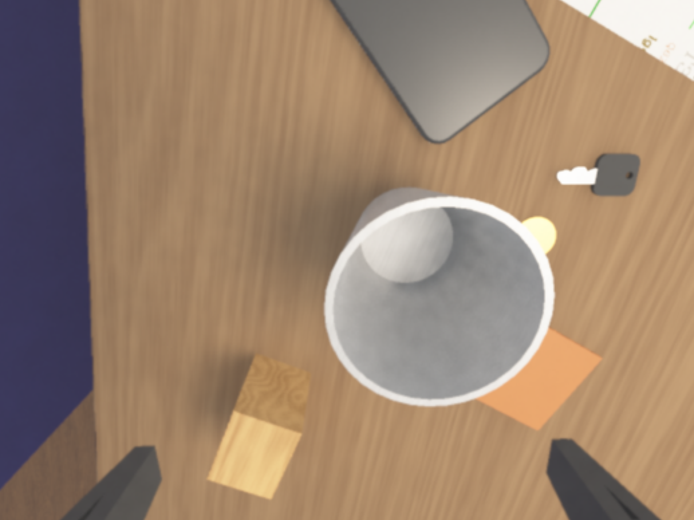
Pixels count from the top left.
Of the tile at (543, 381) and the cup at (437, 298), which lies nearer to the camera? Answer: the cup
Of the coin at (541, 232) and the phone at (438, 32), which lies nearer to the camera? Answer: the phone
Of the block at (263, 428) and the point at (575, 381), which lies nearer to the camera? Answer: the block at (263, 428)
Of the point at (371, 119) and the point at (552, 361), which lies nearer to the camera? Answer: the point at (371, 119)
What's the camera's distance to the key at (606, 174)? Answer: 241 millimetres
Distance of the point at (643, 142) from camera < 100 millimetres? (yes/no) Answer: no
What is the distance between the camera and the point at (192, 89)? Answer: 233 millimetres
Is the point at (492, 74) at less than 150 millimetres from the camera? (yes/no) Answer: no
